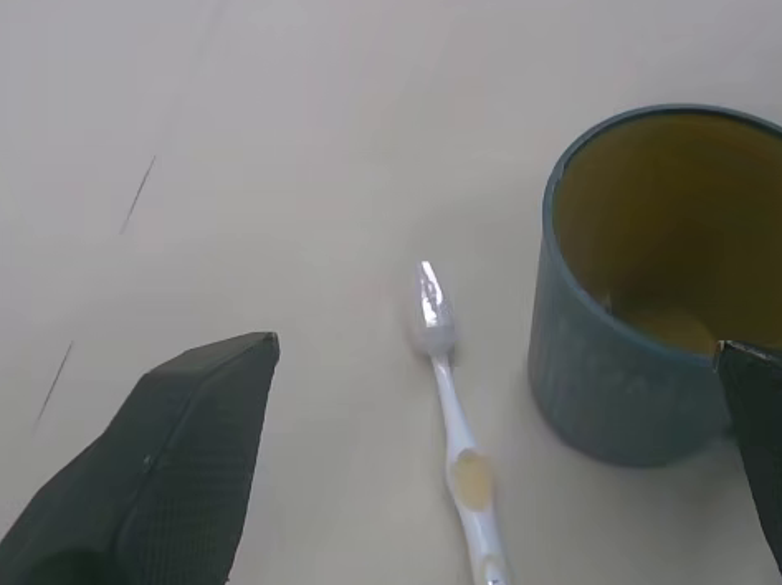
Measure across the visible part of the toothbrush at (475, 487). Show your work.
Physical span: about 1.4 cm
Opposite edges: (452, 493), (492, 483)
Span in pixels = sqrt((492 - 452)^2 + (493 - 483)^2) = 41 px
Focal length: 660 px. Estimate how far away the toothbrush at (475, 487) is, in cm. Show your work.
Depth = focal length * physical span / span in pixels = 660 * 1.4 / 41 = 22.5 cm
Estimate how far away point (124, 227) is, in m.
0.296
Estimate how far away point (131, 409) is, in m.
0.070
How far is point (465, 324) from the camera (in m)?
0.251
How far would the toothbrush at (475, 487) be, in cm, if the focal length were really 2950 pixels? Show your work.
Depth = focal length * physical span / span in pixels = 2950 * 1.4 / 41 = 100.7 cm
